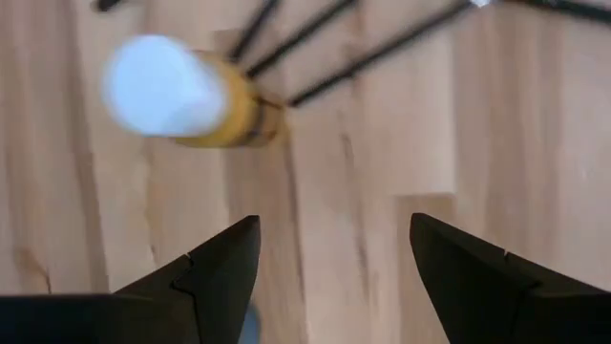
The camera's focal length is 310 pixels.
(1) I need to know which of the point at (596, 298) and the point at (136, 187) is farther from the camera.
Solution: the point at (136, 187)
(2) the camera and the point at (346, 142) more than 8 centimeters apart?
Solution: yes
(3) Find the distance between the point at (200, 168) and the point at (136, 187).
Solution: 4.7 centimeters
